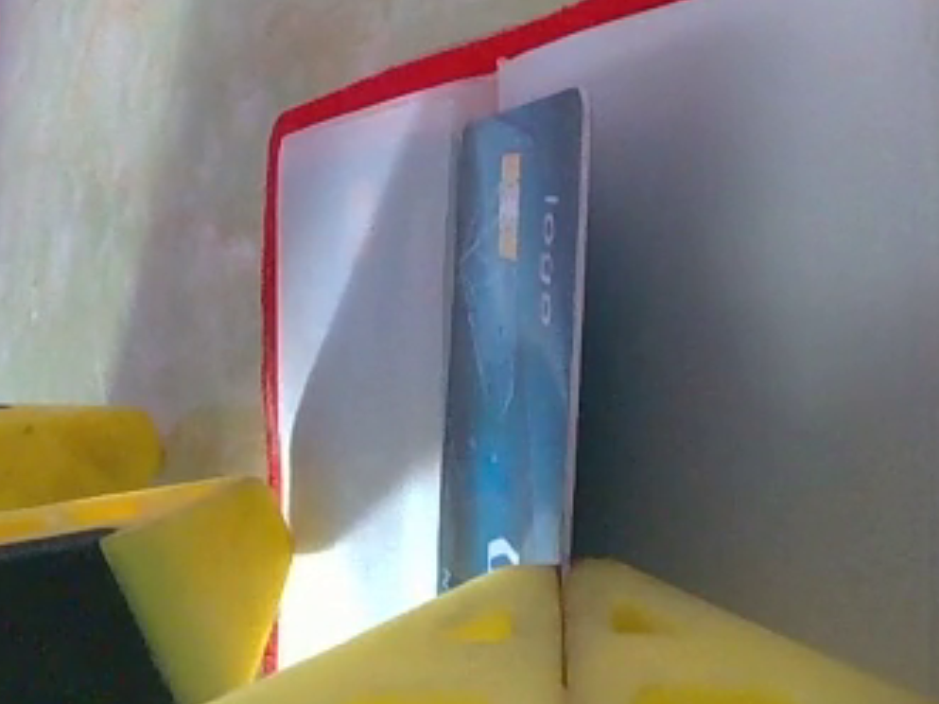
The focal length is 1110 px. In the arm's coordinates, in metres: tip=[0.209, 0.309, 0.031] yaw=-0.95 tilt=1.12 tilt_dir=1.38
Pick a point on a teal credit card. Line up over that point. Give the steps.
Teal credit card: pixel (523, 160)
Where the gripper would land: (745, 608)
Error right in the picture ≈ -0.006 m
Error up in the picture ≈ 0.043 m
Picture right, in the arm's axes = (cos(yaw), sin(yaw)) = (cos(-0.95), sin(-0.95)) = (0.582, -0.813)
Picture up, in the arm's axes = (-sin(yaw), cos(yaw)) = (0.813, 0.582)
Move = error right × picture right + error up × picture up = -0.006 × (0.582, -0.813) + 0.043 × (0.813, 0.582) = (0.031, 0.030) m
New position = tip + move = (0.209, 0.309) + (0.031, 0.030) = (0.240, 0.339) m
Length of the move = √(0.031² + 0.030²) = 0.043 m
Lined up already (within 0.02 m)? 0.043 ≥ 0.02, so no
